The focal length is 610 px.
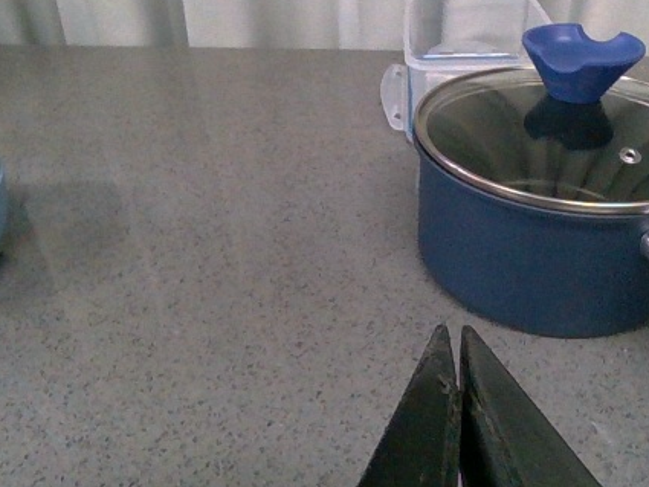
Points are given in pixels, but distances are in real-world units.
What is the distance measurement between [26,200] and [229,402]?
0.836 ft

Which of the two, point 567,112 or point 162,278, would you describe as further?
point 162,278

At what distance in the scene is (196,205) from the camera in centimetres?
44.1

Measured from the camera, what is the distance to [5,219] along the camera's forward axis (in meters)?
0.384

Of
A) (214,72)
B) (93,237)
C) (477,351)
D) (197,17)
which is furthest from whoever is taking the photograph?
(197,17)

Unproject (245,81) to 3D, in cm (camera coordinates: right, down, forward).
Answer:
(-8.1, -16.7, 63.0)

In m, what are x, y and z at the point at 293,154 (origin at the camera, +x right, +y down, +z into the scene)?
(-0.024, -0.072, 0.494)

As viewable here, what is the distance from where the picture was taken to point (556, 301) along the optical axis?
11.64 inches

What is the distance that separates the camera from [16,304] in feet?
1.196

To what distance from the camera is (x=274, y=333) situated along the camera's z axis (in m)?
0.332

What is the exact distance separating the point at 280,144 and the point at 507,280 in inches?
10.47

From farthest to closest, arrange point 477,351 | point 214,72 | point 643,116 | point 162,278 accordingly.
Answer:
point 214,72
point 162,278
point 643,116
point 477,351

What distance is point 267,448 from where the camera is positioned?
0.275 m

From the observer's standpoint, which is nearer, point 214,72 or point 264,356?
point 264,356

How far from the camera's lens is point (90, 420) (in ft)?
0.971

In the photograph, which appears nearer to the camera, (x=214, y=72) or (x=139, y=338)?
(x=139, y=338)

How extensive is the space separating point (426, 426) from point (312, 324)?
261 mm

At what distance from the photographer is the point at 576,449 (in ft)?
0.857

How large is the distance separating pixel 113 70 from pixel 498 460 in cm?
68.1

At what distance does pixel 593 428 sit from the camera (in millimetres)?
269

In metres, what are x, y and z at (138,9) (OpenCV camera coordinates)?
(-0.216, -0.273, 0.716)

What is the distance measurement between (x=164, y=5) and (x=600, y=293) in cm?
62.9

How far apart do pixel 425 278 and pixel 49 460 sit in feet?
0.681
